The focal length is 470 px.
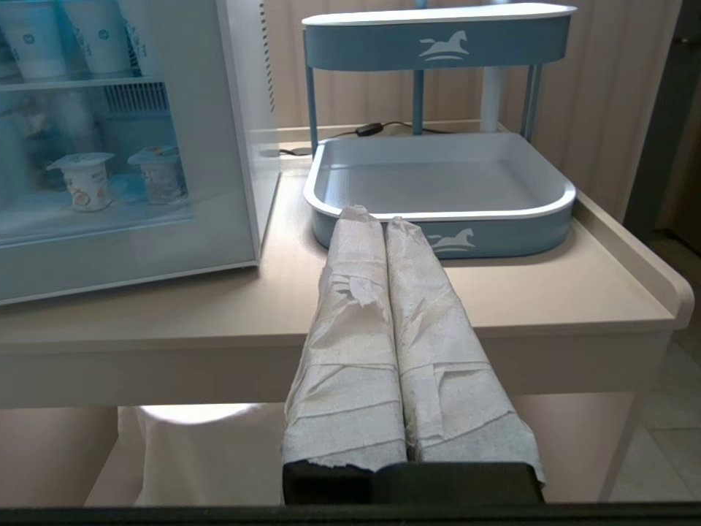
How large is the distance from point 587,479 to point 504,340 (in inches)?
13.14

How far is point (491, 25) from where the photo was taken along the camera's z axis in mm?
532

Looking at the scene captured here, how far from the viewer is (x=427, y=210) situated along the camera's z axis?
0.680 meters

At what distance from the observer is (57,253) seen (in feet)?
1.721

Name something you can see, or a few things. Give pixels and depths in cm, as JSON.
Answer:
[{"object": "blue tray", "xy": [449, 244], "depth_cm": 55.3}, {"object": "table", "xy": [529, 299], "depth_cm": 49.2}]

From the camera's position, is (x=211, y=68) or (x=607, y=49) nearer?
(x=211, y=68)

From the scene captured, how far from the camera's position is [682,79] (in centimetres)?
198.4

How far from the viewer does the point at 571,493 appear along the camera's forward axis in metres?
0.691

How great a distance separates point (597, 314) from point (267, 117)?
1.615 feet

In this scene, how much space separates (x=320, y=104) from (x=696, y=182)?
207.6 cm

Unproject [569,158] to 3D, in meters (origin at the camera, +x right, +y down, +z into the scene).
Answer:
(0.501, -0.238, 1.087)

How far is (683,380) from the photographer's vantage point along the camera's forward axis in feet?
5.143

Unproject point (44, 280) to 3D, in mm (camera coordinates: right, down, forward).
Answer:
(-353, 21, 539)

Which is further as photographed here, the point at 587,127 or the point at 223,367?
the point at 587,127

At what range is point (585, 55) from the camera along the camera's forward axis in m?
0.976

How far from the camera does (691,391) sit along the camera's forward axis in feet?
5.021

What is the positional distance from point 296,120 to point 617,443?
823mm

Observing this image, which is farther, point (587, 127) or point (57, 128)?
point (587, 127)
